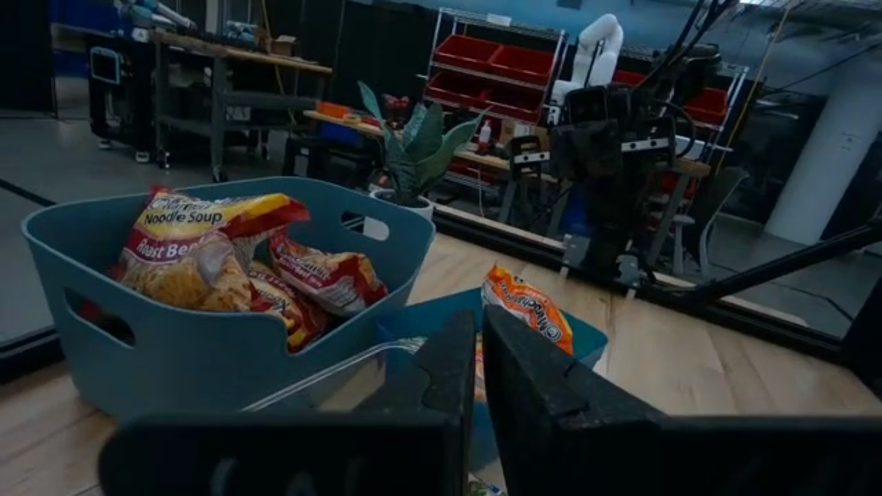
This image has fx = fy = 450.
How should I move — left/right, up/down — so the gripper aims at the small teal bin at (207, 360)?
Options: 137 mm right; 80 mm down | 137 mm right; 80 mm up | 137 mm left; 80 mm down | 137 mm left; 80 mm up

137 mm left; 80 mm down

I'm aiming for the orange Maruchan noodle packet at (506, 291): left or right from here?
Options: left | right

right

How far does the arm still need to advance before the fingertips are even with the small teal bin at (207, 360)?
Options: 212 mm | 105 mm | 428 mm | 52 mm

105 mm

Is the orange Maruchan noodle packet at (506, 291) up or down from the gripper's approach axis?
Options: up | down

down

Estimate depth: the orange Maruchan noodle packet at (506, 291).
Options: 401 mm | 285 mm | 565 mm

401 mm

